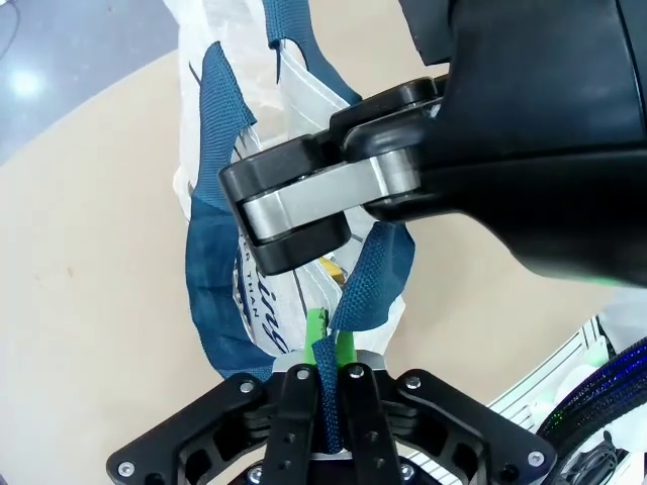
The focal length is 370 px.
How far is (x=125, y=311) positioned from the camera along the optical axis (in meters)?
0.378

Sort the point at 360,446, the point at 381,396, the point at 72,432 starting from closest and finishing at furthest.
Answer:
the point at 360,446 < the point at 381,396 < the point at 72,432

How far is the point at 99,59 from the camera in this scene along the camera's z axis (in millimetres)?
1230

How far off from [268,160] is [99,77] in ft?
5.360

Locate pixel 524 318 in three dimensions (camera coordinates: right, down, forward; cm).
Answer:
(26.7, 9.5, 43.0)

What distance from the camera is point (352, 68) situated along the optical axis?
411mm

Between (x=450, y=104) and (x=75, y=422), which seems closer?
(x=450, y=104)

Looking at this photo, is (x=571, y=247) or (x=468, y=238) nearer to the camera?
(x=571, y=247)

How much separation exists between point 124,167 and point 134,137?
37mm

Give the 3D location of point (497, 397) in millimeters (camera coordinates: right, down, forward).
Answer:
(236, 202, 426)

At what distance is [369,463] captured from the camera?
74mm

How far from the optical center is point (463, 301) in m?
0.420

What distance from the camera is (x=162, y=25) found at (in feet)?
4.154

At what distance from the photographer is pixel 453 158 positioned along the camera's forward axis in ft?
0.223

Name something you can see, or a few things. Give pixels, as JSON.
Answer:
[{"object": "navy strap handle", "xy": [359, 288]}]

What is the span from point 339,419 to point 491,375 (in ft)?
1.340

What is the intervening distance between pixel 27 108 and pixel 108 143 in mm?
1430

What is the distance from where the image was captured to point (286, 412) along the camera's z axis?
9.2cm
